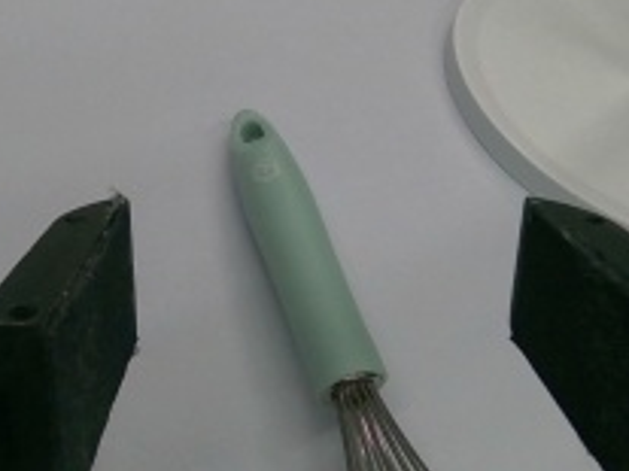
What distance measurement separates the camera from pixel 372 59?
1.037 ft

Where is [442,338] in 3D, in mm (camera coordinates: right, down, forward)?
(43, 35, 230)

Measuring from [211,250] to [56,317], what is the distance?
6.44 inches

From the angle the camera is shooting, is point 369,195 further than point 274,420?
Yes

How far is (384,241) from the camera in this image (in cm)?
25.1

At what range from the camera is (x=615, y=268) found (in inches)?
3.31

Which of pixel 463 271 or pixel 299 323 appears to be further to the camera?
pixel 463 271

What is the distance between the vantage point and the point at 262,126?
0.819 feet

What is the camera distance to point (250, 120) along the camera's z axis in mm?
252

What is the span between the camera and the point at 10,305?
7.0cm

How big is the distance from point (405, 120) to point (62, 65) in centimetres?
15.2

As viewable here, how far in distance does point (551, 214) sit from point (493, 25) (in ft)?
0.876

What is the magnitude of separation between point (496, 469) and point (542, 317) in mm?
125

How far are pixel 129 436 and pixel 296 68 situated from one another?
7.15 inches

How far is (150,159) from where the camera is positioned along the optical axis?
25.3 centimetres

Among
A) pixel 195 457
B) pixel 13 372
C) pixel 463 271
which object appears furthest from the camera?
pixel 463 271

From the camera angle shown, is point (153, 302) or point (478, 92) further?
point (478, 92)

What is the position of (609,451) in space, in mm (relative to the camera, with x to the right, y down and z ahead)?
(36, 26, 84)

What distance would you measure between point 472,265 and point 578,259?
0.164 metres

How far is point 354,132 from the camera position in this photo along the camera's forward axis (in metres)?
0.283

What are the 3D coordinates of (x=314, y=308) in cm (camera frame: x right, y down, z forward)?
(0.0, 2.2, 19.8)

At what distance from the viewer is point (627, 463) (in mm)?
81

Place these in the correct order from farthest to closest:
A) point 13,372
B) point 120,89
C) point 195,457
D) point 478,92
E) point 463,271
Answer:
point 478,92, point 120,89, point 463,271, point 195,457, point 13,372
